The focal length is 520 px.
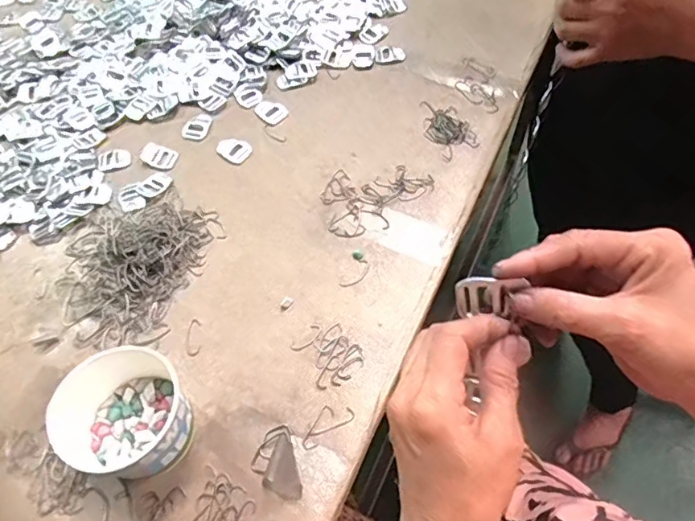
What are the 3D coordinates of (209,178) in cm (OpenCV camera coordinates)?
(-15.7, -9.4, 59.6)

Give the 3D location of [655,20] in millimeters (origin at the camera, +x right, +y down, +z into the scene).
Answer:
(264, -206, 451)

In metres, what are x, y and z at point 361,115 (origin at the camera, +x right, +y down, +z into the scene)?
(0.017, -0.176, 0.638)

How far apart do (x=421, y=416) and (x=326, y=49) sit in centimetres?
56.8

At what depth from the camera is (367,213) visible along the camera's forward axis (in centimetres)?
55.9

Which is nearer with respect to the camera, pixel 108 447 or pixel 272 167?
pixel 108 447

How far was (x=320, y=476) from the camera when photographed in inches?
16.75

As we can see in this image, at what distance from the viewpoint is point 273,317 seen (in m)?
0.50

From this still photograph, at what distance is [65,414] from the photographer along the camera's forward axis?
0.41 meters

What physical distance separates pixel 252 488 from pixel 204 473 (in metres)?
0.04

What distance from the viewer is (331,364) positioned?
0.47 metres

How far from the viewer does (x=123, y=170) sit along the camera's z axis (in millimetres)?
607

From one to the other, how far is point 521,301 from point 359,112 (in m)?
0.43

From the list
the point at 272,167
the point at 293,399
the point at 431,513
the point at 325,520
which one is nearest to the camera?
the point at 431,513

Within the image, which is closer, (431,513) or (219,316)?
(431,513)

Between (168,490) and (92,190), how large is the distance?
13.50 inches

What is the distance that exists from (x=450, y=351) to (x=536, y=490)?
0.51m

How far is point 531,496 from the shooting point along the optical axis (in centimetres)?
65.9

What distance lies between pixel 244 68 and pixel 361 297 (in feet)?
1.19

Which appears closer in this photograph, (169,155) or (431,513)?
(431,513)

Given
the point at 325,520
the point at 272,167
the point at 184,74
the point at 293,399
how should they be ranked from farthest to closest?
the point at 184,74 > the point at 272,167 > the point at 293,399 > the point at 325,520

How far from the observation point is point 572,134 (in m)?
0.77

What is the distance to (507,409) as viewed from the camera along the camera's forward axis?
266mm
